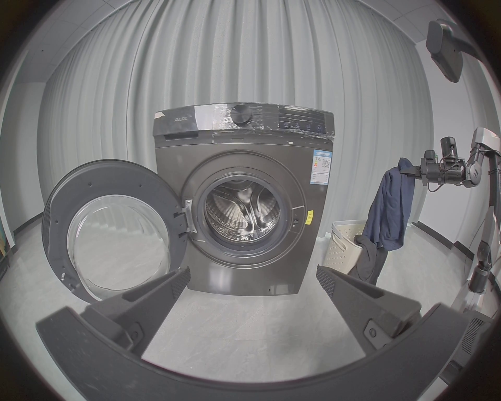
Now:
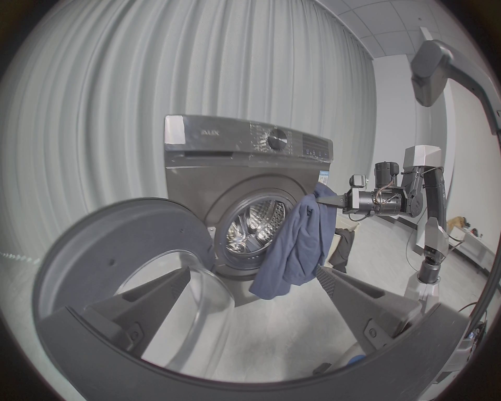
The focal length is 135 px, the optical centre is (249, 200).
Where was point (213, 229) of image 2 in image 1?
[190, 201]
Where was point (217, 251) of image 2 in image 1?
[196, 225]
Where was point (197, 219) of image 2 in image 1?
[159, 183]
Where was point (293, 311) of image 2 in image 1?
[276, 322]
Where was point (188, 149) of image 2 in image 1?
[165, 133]
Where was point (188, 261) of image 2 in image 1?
[145, 211]
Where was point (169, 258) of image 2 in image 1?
[126, 200]
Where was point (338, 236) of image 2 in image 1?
[359, 248]
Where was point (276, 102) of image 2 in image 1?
[300, 91]
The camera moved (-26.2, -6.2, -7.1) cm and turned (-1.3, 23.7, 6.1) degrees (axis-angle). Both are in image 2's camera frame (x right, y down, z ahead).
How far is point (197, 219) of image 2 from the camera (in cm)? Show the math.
In image 1: (159, 183)
Lens distortion: too large to triangulate
Estimated depth ≈ 27.6 cm
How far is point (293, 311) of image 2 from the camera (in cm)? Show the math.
In image 1: (276, 322)
Lens distortion: too large to triangulate
Estimated depth ≈ 58.7 cm
